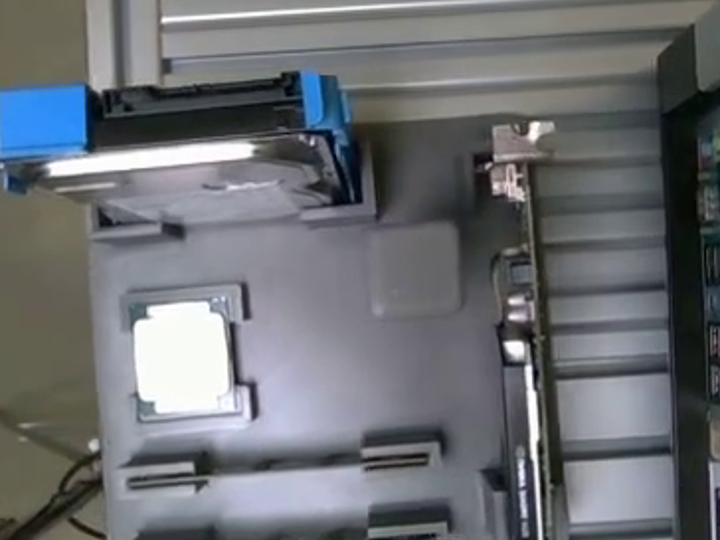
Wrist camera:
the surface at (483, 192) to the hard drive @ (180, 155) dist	0.16 m
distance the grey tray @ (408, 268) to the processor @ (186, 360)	0.11 m
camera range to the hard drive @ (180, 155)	0.23 m
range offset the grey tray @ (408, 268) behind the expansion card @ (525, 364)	0.08 m
